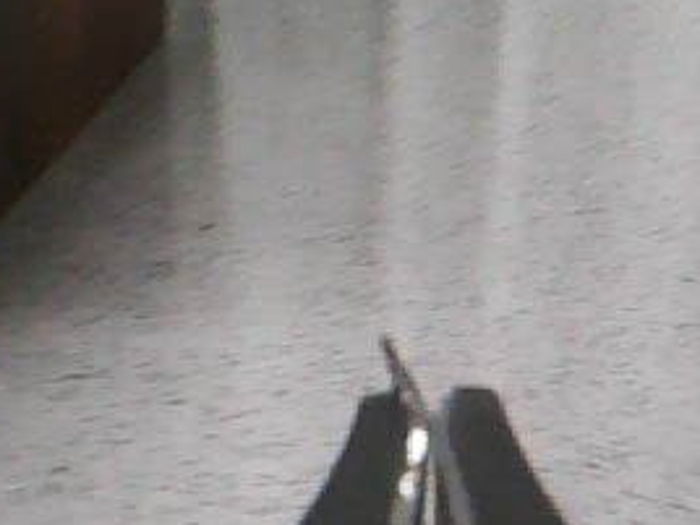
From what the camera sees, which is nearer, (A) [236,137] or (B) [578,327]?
(B) [578,327]

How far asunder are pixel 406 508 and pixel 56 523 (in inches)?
8.14

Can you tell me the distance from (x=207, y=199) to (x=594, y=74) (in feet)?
0.609

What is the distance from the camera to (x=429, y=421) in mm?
112

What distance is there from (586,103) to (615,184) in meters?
0.071

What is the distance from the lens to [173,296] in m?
0.363

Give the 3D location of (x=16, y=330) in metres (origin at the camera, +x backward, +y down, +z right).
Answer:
(-0.348, 0.017, -0.087)

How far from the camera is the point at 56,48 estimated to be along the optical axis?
0.422 m

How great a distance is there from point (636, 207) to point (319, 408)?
14.5 centimetres

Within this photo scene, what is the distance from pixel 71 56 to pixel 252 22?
0.141 meters

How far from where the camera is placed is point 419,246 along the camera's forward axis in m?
0.390

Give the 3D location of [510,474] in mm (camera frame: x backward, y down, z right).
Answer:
(-98, 16, 12)

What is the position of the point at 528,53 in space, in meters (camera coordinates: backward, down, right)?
(-0.535, -0.089, 0.076)

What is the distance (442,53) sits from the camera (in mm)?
534

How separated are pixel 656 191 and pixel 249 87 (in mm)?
167

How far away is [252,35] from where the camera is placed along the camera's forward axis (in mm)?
550

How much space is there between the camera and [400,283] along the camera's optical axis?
371 mm

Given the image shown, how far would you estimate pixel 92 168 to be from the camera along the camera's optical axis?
0.432 m

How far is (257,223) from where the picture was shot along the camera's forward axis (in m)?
0.402
